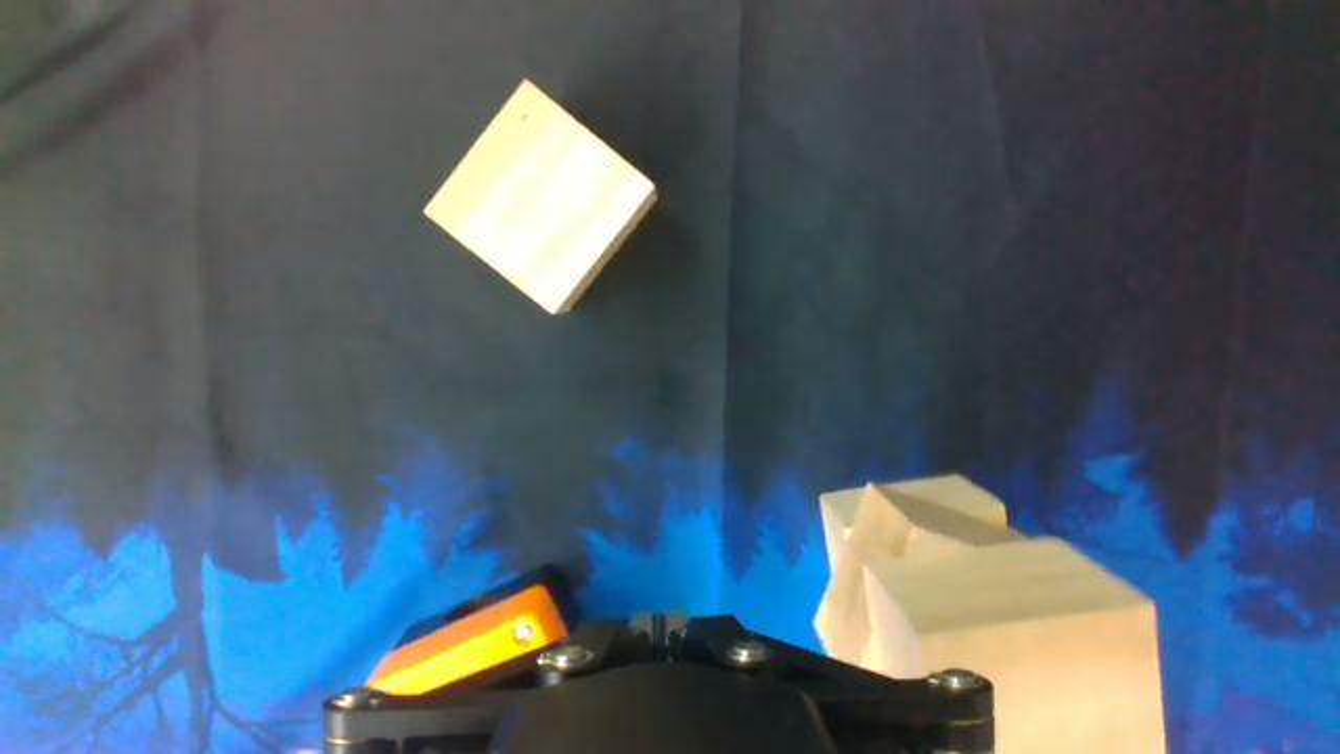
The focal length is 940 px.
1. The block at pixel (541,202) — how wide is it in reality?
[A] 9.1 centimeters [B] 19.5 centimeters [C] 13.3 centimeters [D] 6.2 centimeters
D
